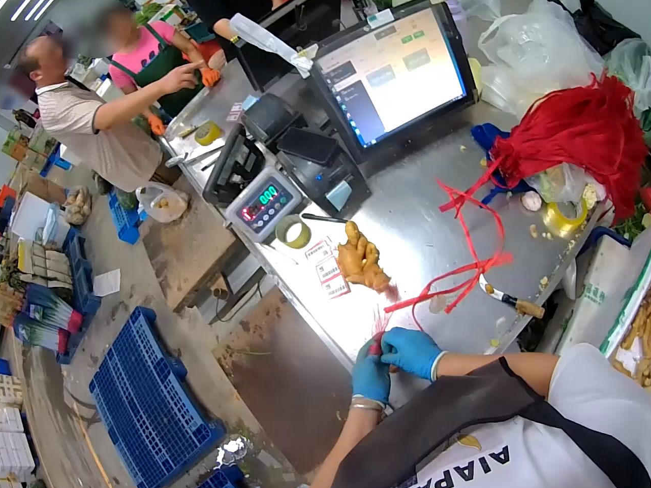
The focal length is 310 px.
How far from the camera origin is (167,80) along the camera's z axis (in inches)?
34.87

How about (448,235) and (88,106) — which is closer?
(448,235)

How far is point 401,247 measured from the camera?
0.78 metres

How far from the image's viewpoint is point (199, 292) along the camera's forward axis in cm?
131.0

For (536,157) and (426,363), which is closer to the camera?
(426,363)

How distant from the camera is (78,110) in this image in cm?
81.4

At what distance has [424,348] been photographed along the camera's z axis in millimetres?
506

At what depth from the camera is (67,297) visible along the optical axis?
2330 millimetres

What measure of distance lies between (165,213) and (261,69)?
78.6 centimetres

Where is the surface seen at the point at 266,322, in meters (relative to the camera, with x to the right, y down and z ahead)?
(-0.212, 0.285, 1.094)

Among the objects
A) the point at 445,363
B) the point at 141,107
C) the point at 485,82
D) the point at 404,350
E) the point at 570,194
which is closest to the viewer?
the point at 445,363

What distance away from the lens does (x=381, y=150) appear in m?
0.89

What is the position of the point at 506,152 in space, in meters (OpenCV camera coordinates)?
(0.411, -0.210, 0.605)

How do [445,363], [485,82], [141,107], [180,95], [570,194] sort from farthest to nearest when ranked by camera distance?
[180,95] → [141,107] → [485,82] → [570,194] → [445,363]

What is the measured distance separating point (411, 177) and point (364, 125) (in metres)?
0.19

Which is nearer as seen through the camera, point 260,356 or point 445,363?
point 445,363

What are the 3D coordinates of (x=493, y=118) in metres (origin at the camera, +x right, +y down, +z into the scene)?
(0.530, -0.398, 0.830)

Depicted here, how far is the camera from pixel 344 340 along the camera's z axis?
29.31 inches

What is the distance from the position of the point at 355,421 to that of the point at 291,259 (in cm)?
50.9

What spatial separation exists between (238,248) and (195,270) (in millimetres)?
212

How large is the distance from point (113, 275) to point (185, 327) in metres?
1.22

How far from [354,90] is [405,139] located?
24.8 cm

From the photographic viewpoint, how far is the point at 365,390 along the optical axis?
495 millimetres
